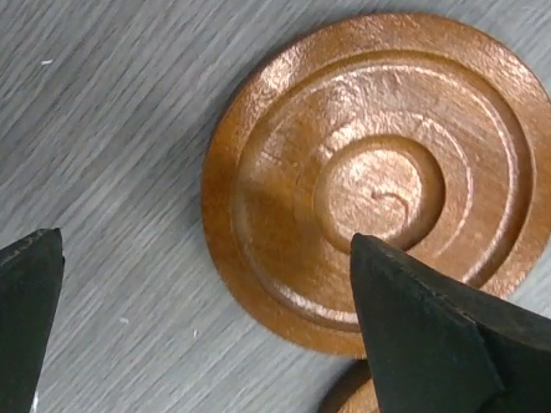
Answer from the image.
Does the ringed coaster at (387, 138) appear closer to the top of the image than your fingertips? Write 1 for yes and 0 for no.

1

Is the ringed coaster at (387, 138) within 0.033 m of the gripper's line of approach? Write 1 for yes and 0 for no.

0

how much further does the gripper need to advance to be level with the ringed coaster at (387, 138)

2.9 cm

